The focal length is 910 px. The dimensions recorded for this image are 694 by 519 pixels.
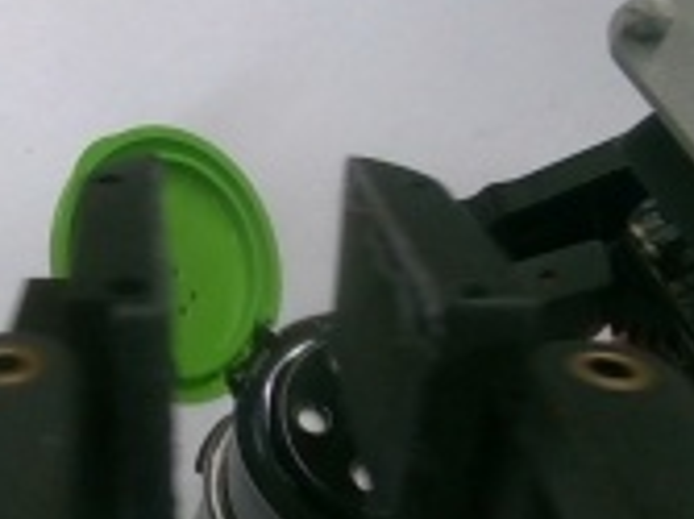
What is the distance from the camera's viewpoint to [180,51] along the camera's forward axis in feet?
1.06

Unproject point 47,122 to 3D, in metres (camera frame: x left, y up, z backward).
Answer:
(0.098, 0.045, -0.286)

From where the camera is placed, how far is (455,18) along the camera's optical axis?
1.245 ft

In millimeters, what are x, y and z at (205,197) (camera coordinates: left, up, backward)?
(23, 10, -141)

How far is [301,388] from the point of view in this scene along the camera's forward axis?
13.3 cm

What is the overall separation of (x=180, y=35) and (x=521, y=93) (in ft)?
0.43

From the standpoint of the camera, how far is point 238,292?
0.467ft

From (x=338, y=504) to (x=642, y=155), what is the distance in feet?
0.21

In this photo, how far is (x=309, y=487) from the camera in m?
0.13

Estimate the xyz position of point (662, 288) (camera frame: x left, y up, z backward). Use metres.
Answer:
(-0.052, -0.005, -0.162)

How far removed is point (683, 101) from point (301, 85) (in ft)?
0.73

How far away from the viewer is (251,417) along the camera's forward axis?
5.13 inches

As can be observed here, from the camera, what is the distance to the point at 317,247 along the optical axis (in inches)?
11.40

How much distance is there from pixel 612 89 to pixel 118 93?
19.6 cm

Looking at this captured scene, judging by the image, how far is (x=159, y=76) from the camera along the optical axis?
0.31 metres

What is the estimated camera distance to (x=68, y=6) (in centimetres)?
32.0
